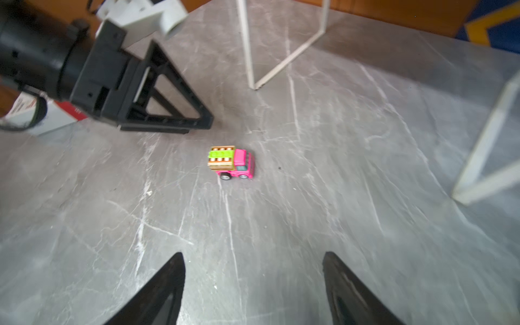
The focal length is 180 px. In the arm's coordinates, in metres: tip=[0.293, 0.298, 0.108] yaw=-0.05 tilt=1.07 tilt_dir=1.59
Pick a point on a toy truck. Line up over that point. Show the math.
Toy truck: pixel (231, 161)
Going straight down, the gripper lands at: (263, 273)
Error right in the image ≈ -0.030 m
Error up in the image ≈ 0.099 m
Image right, in the arm's axes = (cos(yaw), sin(yaw)) = (cos(-0.05), sin(-0.05)) = (0.999, -0.050)
Image up, in the arm's axes = (-sin(yaw), cos(yaw)) = (0.050, 0.999)
Move = error right × image right + error up × image up = -0.030 × (0.999, -0.050) + 0.099 × (0.050, 0.999) = (-0.025, 0.100) m
New position = tip + move = (0.293, 0.298) + (-0.025, 0.100) = (0.268, 0.398) m
Length of the move = √((-0.025)² + 0.100²) = 0.103 m
Lined up already (within 0.02 m)? 0.103 ≥ 0.02, so no
